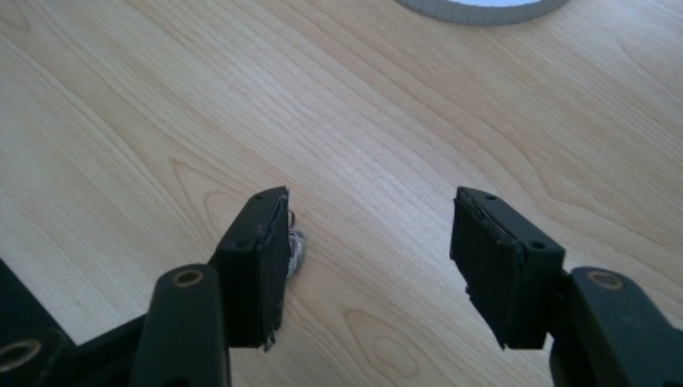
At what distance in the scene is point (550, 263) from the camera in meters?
0.069

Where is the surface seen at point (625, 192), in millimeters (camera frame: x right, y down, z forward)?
(156, -1, 189)

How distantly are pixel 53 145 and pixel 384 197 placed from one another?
196 millimetres

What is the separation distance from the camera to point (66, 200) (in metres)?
0.196

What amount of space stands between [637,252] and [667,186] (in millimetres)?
42

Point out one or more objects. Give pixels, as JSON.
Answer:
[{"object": "key", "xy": [295, 249]}]

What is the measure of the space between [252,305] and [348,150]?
0.138m

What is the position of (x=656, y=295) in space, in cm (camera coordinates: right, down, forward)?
(16.0, 5.1, 17.6)

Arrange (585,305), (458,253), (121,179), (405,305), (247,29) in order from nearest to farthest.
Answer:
(585,305)
(458,253)
(405,305)
(121,179)
(247,29)

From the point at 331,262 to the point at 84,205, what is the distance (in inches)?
5.62

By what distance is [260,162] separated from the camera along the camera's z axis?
0.199m

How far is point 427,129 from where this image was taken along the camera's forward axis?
0.660 feet

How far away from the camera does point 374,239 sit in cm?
18.6

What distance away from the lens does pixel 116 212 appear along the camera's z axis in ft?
0.636

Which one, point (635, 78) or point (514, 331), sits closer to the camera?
point (514, 331)

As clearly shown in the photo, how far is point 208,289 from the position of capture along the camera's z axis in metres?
0.065

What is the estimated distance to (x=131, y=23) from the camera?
226 mm

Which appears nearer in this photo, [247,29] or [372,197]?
[372,197]
